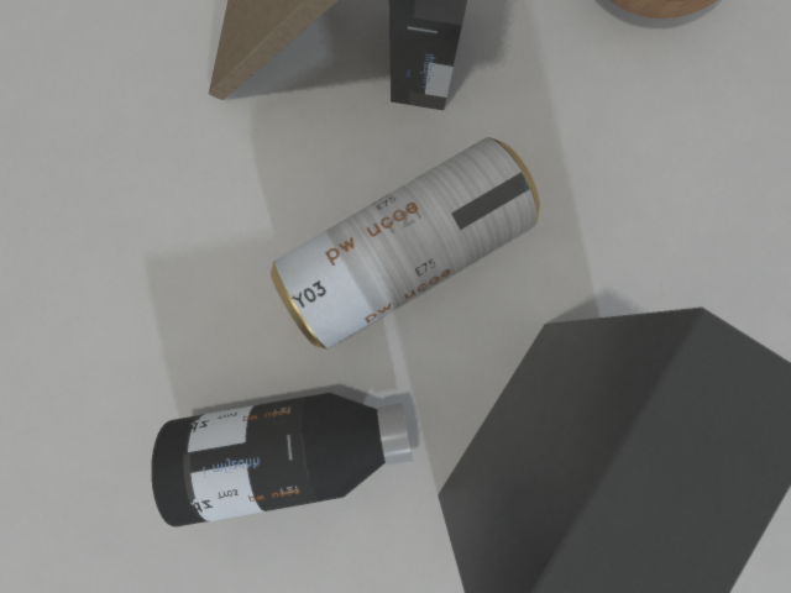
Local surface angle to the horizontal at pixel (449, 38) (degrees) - 90 degrees
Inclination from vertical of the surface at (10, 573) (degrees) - 90 degrees
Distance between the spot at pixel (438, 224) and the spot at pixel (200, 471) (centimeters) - 15.7cm
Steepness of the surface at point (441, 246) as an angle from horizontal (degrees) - 31 degrees
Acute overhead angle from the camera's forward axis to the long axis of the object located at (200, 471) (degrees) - 79 degrees
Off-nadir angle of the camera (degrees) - 5 degrees
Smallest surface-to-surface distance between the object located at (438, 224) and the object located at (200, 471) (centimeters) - 2.2cm
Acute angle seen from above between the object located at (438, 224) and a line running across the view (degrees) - 31 degrees
